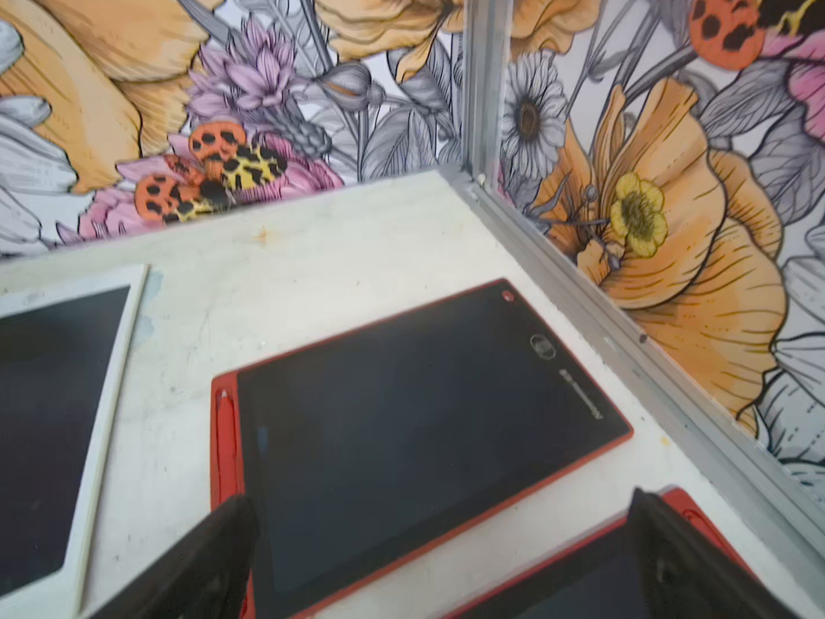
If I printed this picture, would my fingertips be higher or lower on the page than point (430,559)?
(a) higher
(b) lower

(a)

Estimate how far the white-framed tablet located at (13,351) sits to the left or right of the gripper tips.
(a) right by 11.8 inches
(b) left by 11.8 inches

(b)

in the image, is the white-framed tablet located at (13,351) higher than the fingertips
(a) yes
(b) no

(a)

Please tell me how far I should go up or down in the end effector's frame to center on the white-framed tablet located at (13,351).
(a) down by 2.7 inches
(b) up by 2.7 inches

(a)

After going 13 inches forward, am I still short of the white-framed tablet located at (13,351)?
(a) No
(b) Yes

(a)

